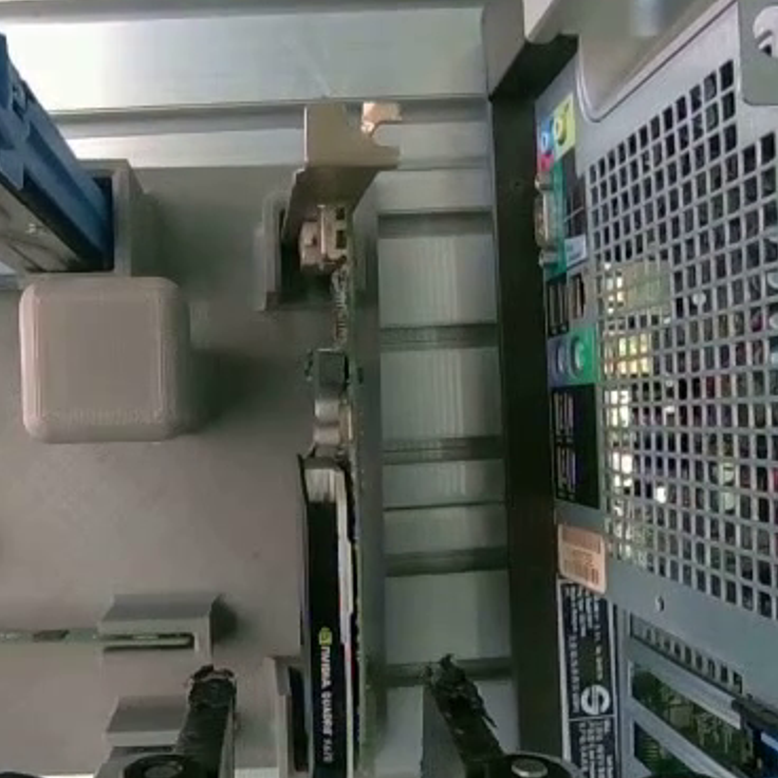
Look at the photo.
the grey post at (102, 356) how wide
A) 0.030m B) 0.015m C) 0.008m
A)
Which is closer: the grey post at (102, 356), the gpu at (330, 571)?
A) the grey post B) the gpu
A)
